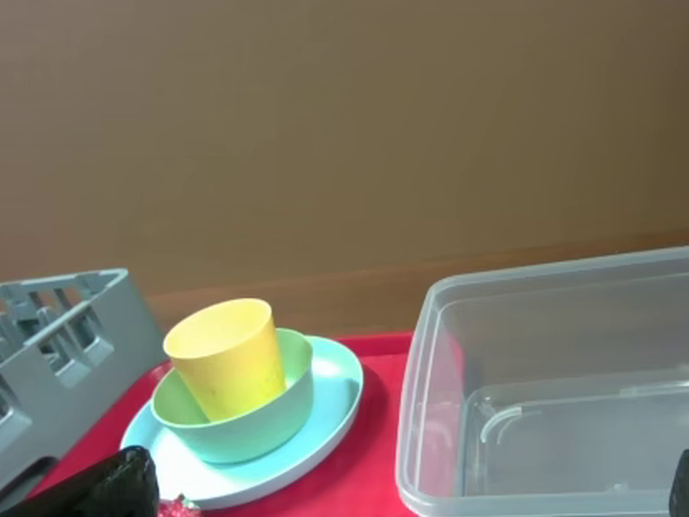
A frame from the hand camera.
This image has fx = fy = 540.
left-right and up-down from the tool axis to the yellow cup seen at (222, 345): left by 12.8cm, then down by 11.8cm
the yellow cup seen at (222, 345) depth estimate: 35.6cm
